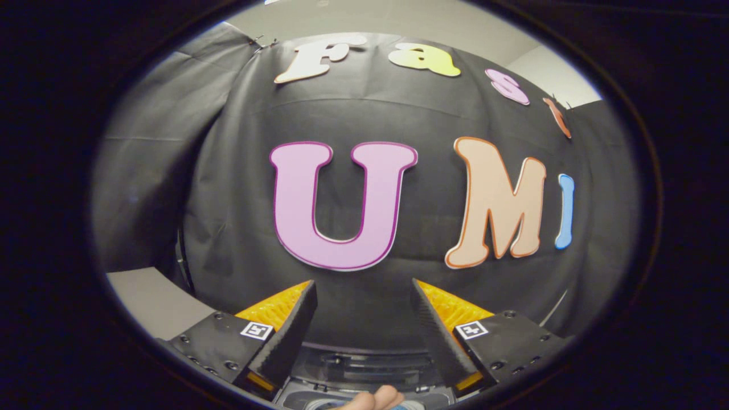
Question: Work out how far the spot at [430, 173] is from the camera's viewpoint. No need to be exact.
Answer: 37 cm

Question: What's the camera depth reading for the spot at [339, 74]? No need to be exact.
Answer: 38 cm

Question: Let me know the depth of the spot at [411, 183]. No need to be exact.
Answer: 38 cm

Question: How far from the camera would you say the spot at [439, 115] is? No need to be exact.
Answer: 37 cm

